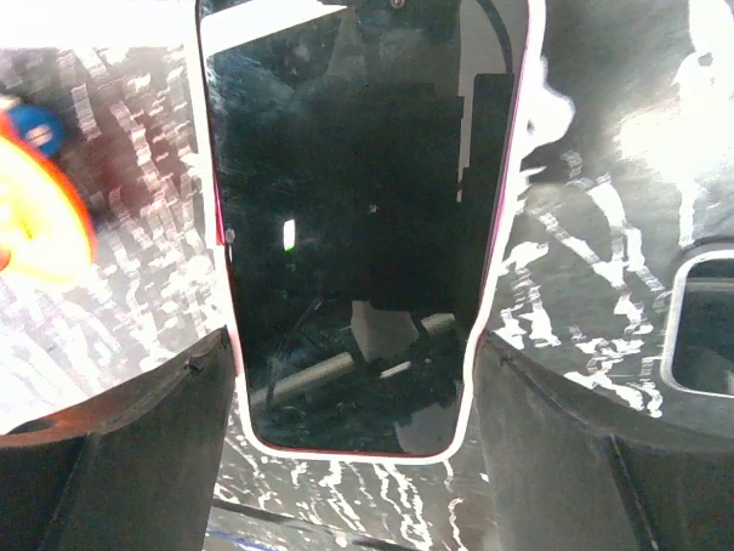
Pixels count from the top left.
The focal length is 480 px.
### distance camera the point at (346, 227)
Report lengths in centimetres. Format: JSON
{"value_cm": 11.9}

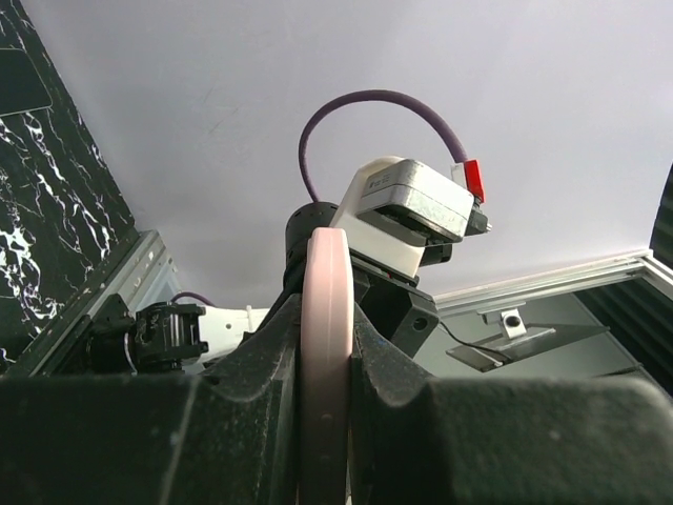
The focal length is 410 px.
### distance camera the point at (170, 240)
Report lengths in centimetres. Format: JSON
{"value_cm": 77.2}

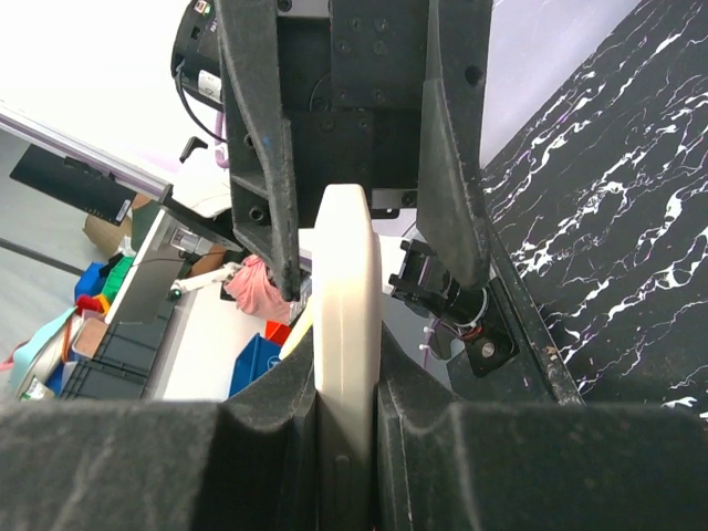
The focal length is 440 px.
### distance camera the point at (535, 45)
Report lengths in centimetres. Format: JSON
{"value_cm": 66.2}

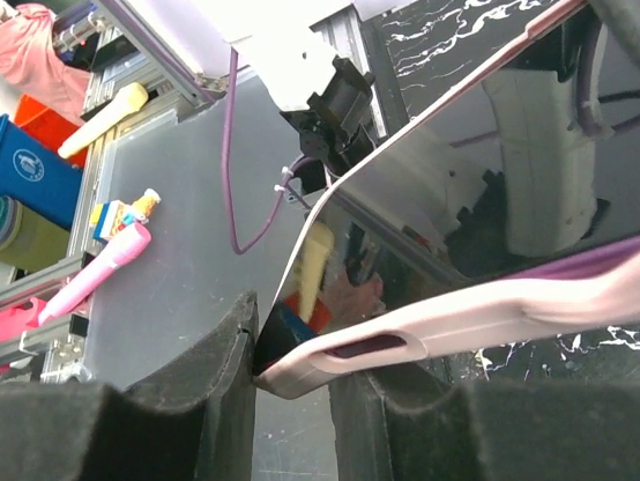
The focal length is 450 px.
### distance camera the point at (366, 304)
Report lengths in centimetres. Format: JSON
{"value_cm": 9.0}

